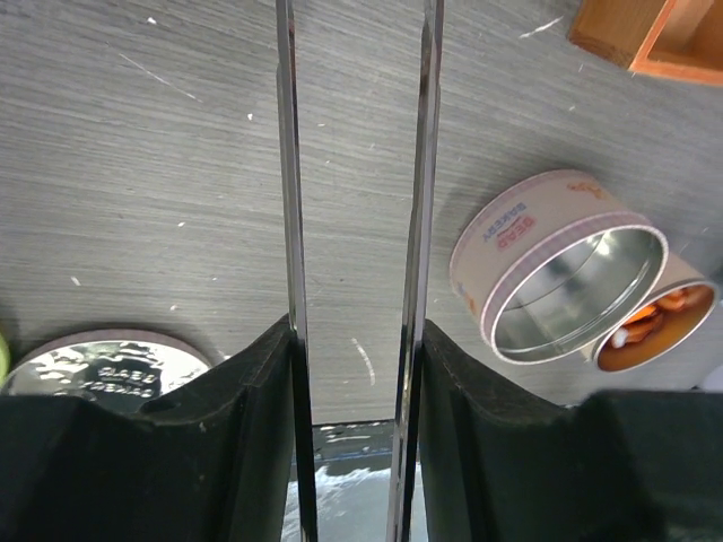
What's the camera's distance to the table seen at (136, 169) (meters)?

0.219 m

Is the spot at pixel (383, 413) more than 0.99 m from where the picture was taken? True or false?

false

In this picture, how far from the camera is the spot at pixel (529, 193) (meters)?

0.295 m

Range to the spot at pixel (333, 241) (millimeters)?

288 mm

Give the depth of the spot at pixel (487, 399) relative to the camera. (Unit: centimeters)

7.9 cm

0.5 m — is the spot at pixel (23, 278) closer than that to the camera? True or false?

true

